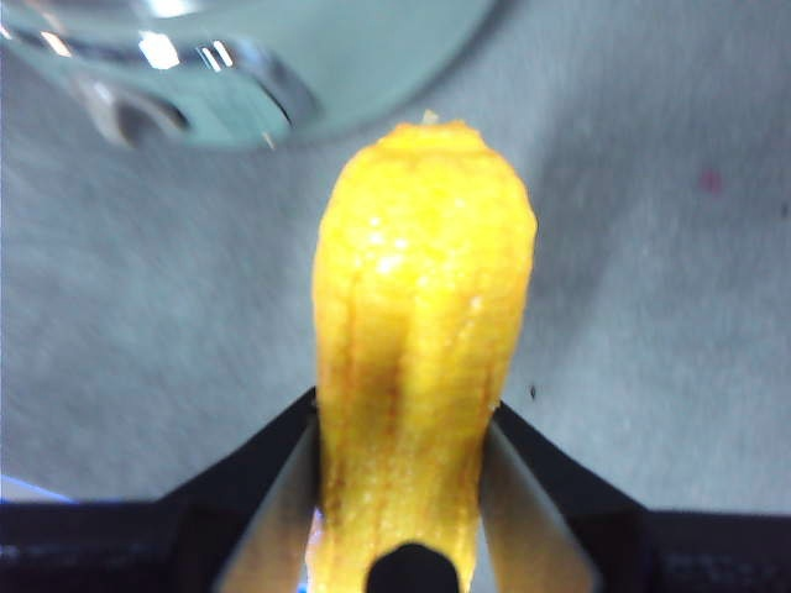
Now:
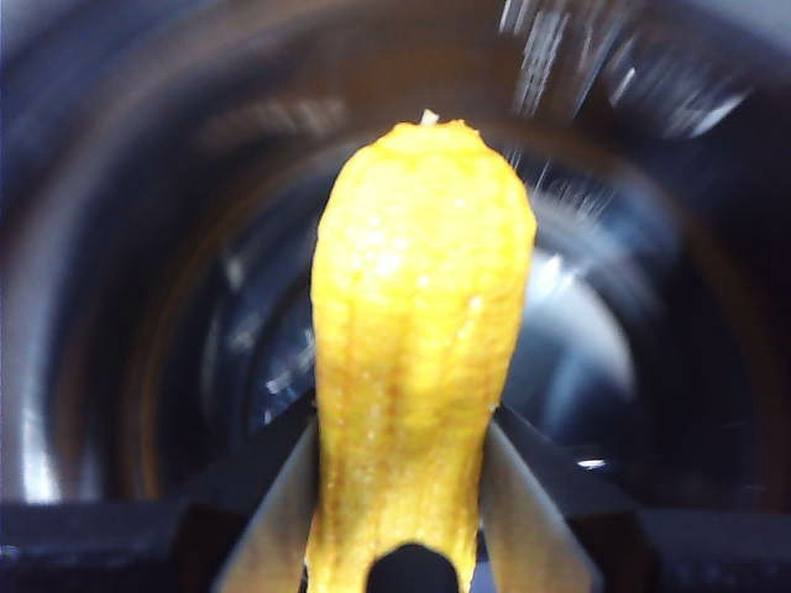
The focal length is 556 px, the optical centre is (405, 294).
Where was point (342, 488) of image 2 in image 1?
moved
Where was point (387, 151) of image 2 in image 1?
moved
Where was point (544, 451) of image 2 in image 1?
on the gripper
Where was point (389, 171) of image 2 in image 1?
moved
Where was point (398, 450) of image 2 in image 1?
moved
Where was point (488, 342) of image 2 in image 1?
moved
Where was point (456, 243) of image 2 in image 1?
moved
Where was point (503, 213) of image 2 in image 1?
moved
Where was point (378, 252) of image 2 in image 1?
moved
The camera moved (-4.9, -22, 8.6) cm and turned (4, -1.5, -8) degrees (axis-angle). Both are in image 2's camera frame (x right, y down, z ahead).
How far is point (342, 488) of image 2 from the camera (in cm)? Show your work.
In image 1: it moved, so can't triangulate
Depth ≈ 10.4 cm
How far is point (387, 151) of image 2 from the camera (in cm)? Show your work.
In image 1: it moved, so can't triangulate
Depth ≈ 9.6 cm
